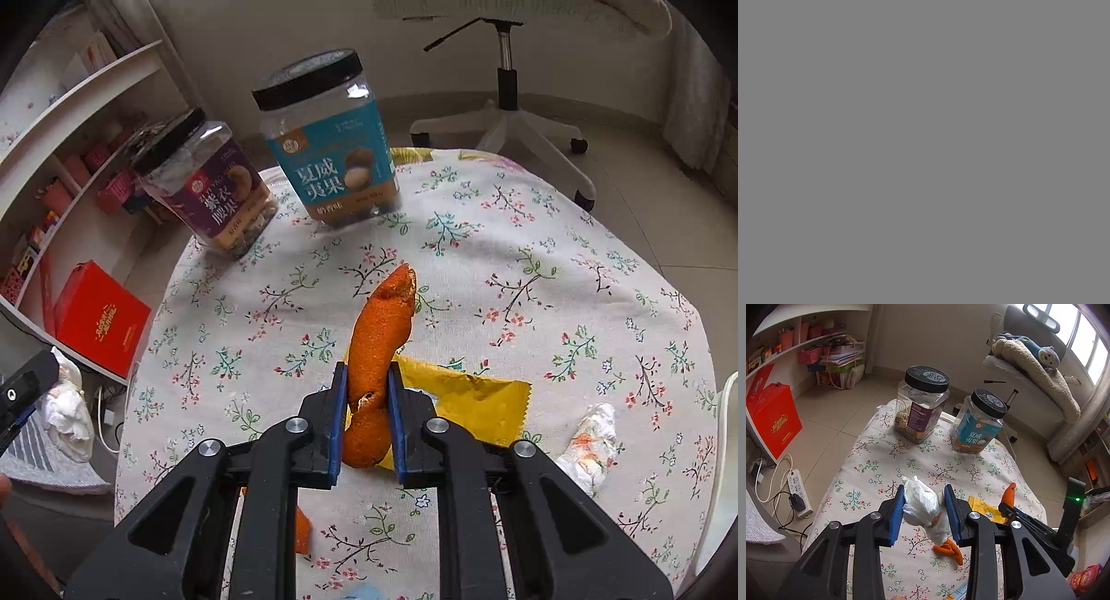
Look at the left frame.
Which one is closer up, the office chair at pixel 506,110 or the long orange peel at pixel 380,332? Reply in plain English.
Measured from the camera, the closer of the office chair at pixel 506,110 and the long orange peel at pixel 380,332 is the long orange peel.

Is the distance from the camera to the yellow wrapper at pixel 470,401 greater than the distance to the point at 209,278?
nope

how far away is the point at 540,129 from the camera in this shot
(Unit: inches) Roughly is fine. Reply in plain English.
The point at 540,129 sits 22 inches from the camera.

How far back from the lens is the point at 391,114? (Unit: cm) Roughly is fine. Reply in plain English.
The camera sees the point at 391,114 at a depth of 93 centimeters.

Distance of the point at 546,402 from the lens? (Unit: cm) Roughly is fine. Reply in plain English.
The depth of the point at 546,402 is 15 centimeters.

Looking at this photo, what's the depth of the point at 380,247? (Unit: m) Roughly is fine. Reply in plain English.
In camera coordinates, the point at 380,247 has a depth of 0.25 meters.

